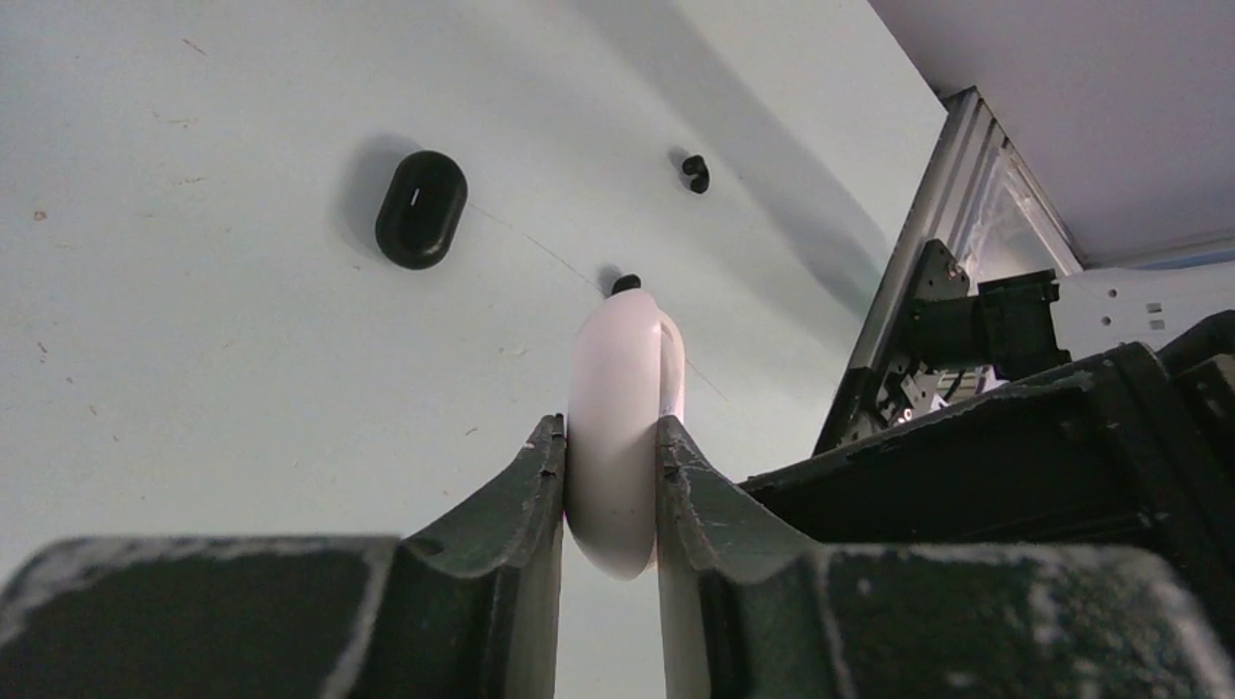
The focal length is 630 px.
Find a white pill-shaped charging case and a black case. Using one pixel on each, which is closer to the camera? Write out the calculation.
White pill-shaped charging case: pixel (616, 380), depth: about 13.5 cm
Black case: pixel (421, 210), depth: about 32.8 cm
Comparison: 13.5 < 32.8
Closer to the camera: white pill-shaped charging case
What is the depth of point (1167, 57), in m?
0.574
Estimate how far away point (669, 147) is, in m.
0.450
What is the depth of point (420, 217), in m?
0.327
